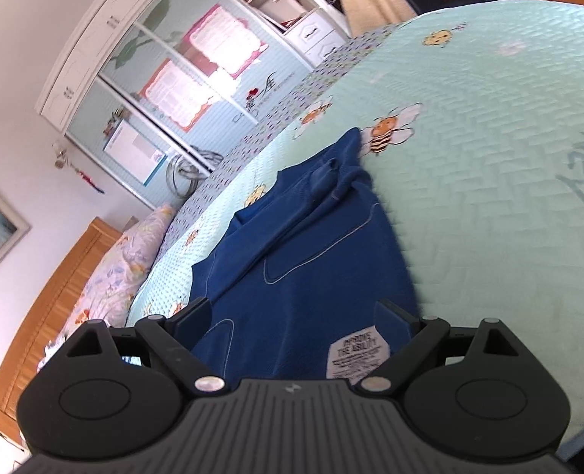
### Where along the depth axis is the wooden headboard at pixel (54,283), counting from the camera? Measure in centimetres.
126.3 cm.

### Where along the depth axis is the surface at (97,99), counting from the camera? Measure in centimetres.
200.8 cm.

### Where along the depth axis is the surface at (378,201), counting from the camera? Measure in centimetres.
28.5 cm.

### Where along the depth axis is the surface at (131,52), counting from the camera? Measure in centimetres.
183.9 cm.

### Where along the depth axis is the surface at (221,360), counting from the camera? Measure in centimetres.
33.0 cm.

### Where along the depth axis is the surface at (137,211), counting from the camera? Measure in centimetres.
250.2 cm.

